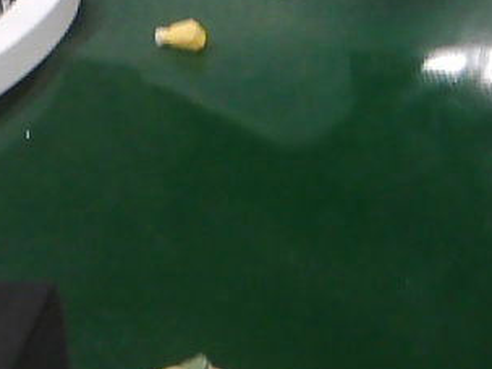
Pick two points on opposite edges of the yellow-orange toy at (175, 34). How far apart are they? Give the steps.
Actual size ≈ 4.8 cm
Endpoints: (154, 34), (206, 34)
Size in the image = 206 - 154 = 52 px
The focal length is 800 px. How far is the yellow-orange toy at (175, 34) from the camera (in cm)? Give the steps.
Depth = focal length · actual size / size in the image = 800 · 4.8 / 52 = 73.8 cm
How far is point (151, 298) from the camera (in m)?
0.474
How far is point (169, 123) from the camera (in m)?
0.617
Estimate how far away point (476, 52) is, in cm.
66.9
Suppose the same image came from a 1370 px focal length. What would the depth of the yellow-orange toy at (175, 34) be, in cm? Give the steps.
Depth = focal length · actual size / size in the image = 1370 · 4.8 / 52 = 126.5 cm
